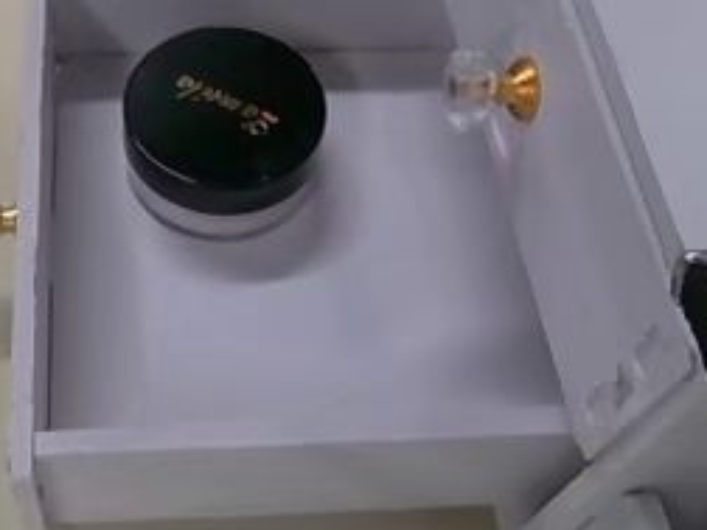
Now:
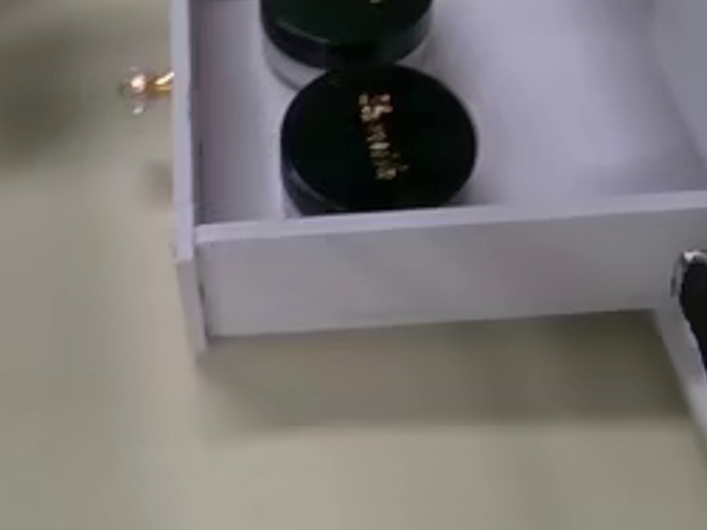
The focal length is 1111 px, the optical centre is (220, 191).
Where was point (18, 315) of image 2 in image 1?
out of view
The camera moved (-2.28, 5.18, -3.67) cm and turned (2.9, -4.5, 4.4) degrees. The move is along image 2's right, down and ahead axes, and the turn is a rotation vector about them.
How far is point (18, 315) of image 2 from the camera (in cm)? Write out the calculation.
Same point in image 1: out of view, so can't triangulate
Depth ≈ 31.3 cm
